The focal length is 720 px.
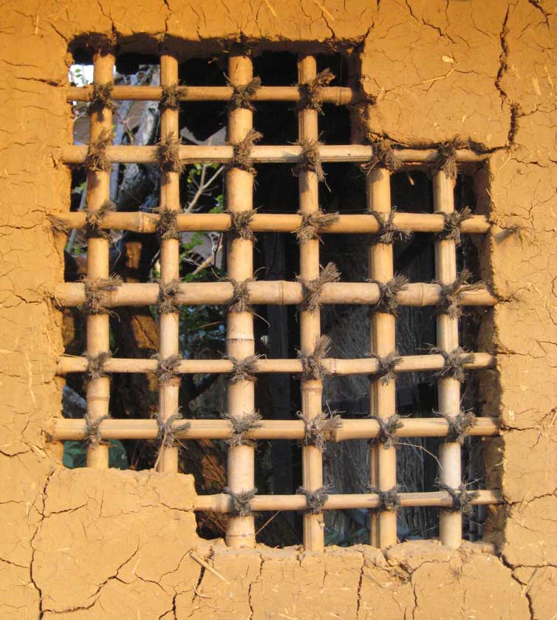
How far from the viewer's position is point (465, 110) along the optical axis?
271 cm

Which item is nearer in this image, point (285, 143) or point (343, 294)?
point (343, 294)

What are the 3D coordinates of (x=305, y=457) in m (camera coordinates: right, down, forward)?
(0.10, 0.53, 2.59)

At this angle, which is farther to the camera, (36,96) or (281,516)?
(281,516)

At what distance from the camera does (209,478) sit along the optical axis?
12.8ft

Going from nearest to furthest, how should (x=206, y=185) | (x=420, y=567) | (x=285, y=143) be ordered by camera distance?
(x=420, y=567) → (x=285, y=143) → (x=206, y=185)

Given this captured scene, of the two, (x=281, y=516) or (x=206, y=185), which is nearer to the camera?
(x=281, y=516)

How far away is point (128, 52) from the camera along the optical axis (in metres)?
2.95

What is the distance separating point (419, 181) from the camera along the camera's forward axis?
3.63 m

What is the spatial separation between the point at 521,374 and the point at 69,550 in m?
1.70

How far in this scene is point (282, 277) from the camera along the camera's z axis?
14.5ft

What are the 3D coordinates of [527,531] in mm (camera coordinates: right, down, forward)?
(879, 783, 2555)

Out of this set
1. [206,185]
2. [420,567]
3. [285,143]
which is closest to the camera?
[420,567]

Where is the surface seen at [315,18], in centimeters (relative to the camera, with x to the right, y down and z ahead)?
(14, -109, 269)

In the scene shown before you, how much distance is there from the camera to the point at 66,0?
2.66m

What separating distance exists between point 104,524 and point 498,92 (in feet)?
6.95

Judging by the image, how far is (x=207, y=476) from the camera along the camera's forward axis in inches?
153

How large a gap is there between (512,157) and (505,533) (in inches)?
53.9

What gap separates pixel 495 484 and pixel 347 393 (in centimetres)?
234

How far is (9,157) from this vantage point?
2.58 m

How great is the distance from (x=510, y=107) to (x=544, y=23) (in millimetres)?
358

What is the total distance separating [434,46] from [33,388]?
1.92 m

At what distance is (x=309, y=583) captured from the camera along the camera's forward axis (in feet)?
8.10
